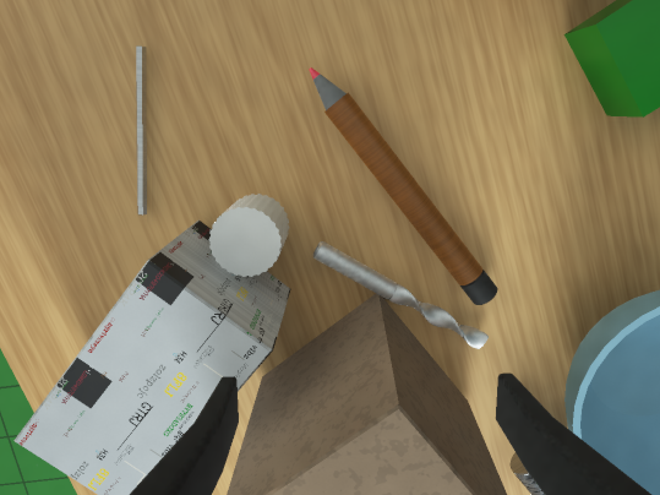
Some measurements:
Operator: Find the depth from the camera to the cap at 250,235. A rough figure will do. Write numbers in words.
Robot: Twenty centimetres.
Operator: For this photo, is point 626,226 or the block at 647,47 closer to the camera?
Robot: The block at 647,47.
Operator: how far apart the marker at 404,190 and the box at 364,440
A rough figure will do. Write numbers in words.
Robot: Ten centimetres.
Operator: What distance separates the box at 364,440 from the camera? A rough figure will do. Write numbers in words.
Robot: Fifteen centimetres.
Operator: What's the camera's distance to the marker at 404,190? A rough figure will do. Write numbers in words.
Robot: Twenty-one centimetres.
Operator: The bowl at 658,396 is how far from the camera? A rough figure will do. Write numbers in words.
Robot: Twenty-four centimetres.
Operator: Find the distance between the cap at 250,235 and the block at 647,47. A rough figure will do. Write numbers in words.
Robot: Sixteen centimetres.
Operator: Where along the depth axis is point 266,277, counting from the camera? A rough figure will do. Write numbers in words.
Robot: Twenty-three centimetres.
